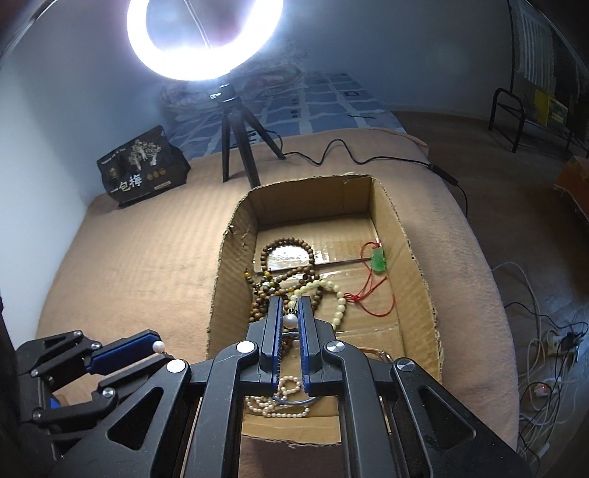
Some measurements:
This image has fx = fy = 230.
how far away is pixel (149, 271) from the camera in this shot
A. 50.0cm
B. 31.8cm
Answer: B
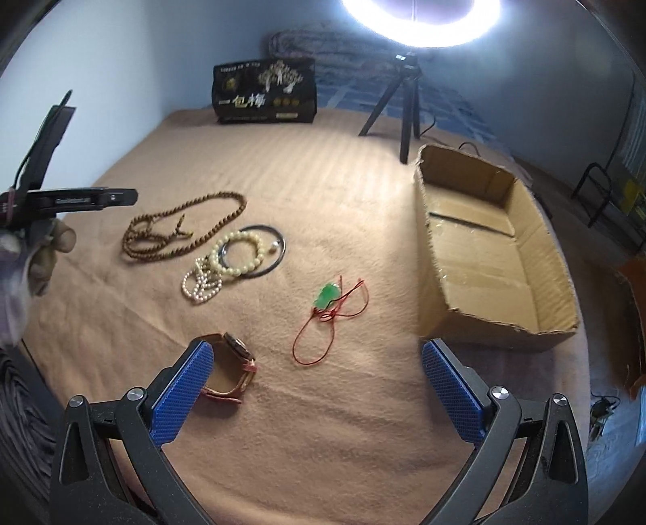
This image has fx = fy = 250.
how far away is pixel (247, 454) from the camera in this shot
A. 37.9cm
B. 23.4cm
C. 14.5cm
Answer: C
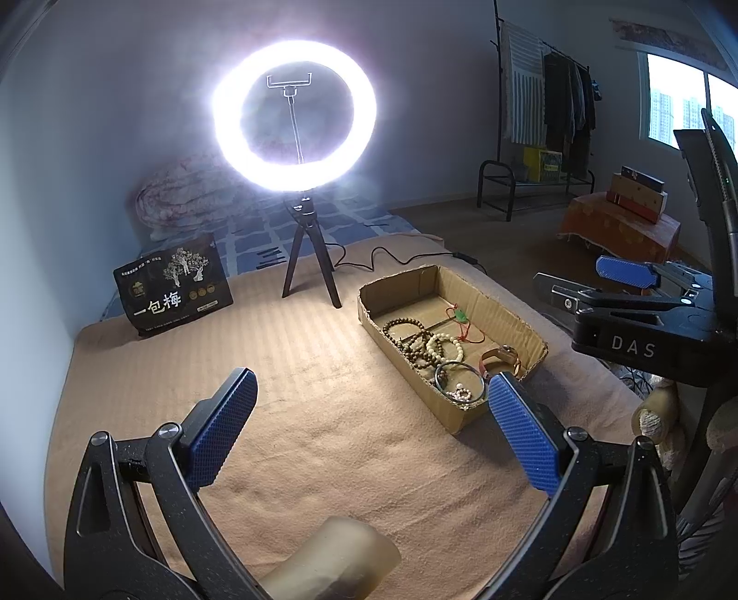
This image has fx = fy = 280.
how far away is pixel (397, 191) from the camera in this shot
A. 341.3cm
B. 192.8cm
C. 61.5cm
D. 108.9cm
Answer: B
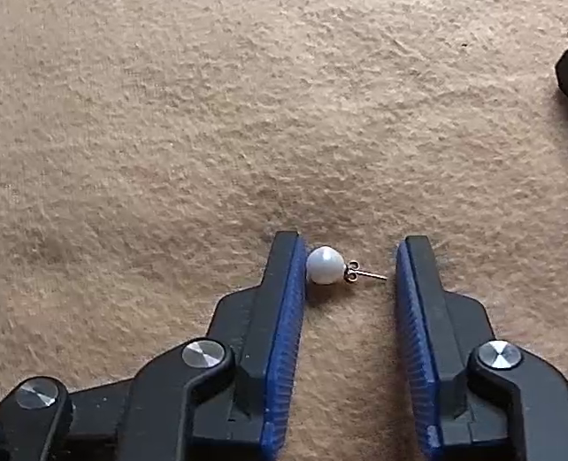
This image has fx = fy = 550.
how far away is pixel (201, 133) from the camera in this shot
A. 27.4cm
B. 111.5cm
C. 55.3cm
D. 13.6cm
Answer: D
